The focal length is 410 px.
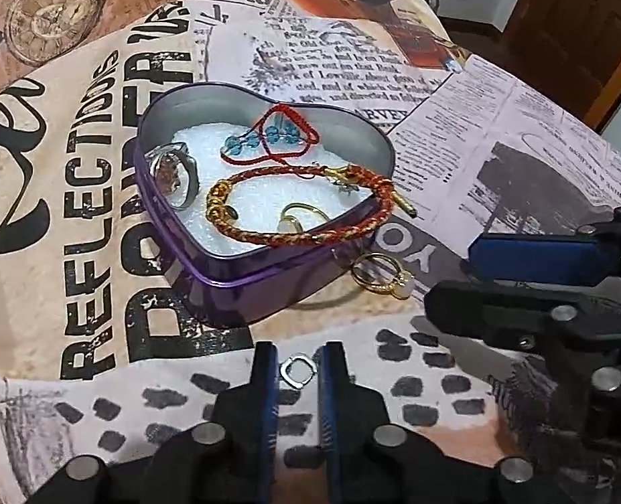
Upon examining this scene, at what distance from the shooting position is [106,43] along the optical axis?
0.786 feet

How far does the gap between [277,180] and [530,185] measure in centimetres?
15.1

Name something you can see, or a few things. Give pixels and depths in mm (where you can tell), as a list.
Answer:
- pale stone (385, 277): 156 mm
- red-gold braided bracelet (295, 230)
- purple heart-shaped tin (234, 284): 116 mm
- small silver ring (298, 371)

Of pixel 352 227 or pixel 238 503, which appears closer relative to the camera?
pixel 238 503

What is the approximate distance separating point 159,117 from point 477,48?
6.796 feet

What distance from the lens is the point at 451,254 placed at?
0.548ft

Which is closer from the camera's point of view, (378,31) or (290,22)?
(290,22)

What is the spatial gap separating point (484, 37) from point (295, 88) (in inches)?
86.33

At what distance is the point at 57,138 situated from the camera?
0.184 metres

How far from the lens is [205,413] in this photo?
0.106m

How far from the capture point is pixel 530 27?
1.638 meters

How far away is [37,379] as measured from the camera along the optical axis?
0.110m

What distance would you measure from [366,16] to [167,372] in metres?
0.552

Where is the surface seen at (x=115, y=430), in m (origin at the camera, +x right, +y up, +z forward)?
(-0.055, -0.051, 0.099)

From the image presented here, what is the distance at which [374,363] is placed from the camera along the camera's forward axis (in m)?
0.126

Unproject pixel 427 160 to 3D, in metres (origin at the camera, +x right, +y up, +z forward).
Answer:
(0.062, 0.048, 0.206)

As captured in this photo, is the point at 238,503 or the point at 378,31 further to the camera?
the point at 378,31

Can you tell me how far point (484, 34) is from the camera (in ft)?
6.208
